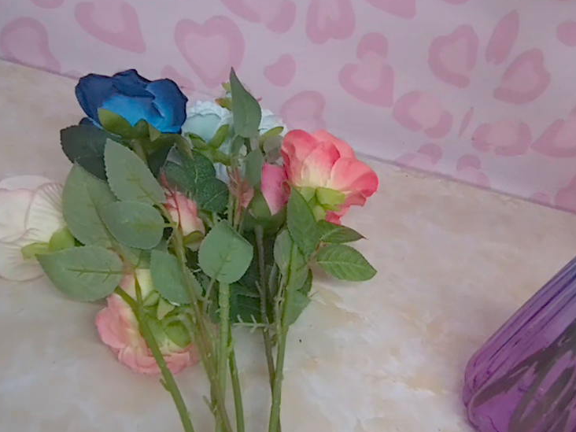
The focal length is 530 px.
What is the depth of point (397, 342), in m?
0.44
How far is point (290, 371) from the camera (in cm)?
39.1
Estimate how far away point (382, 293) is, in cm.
47.5
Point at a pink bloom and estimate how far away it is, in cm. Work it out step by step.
Pixel: (332, 178)
Edge pixels: (286, 134), (361, 205)
Size in pixels = √((361 − 286)² + (205 − 134)²) = 103 px
Actual size ≈ 8.3 cm
Distance = focal length × actual size / size in pixels = 530 × 8.3 / 103 = 42.7 cm
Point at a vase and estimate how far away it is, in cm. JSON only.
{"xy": [552, 374], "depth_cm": 35.1}
